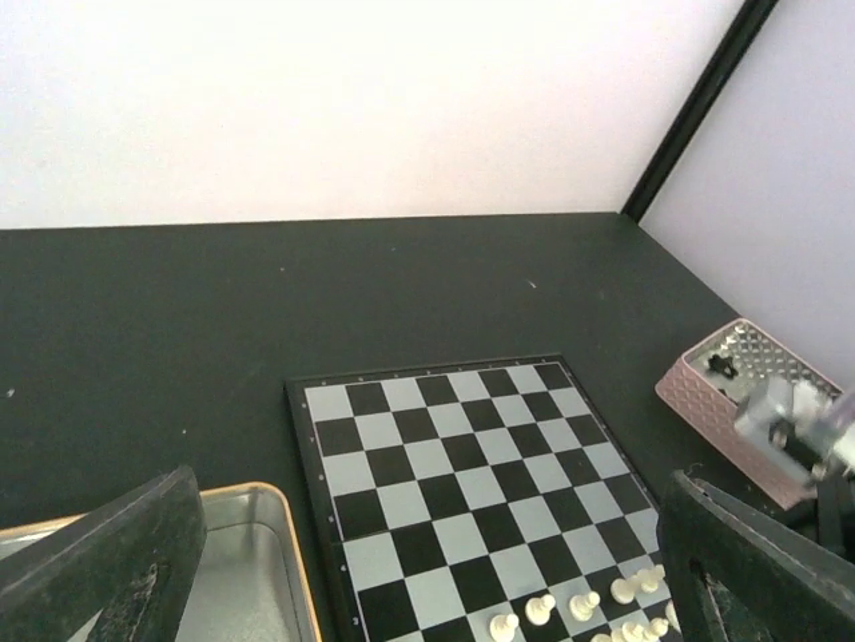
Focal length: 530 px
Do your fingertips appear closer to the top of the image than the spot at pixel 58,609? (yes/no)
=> Yes.
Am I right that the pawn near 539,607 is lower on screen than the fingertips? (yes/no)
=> Yes.
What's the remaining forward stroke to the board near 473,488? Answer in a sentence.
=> Along the gripper's pointing direction, the board near 473,488 lies ahead of the fingertips by 22.9 cm.
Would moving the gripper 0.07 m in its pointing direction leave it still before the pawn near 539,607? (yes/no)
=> yes
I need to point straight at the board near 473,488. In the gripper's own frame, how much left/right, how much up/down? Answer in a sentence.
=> The alignment correction needed for the board near 473,488 in gripper coordinates is 2.9 cm right and 20.8 cm down.
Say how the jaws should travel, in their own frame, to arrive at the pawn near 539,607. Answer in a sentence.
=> In the end effector's own frame, reaching the pawn near 539,607 takes a move of 6.7 cm right, 23.2 cm down and 14.9 cm forward.
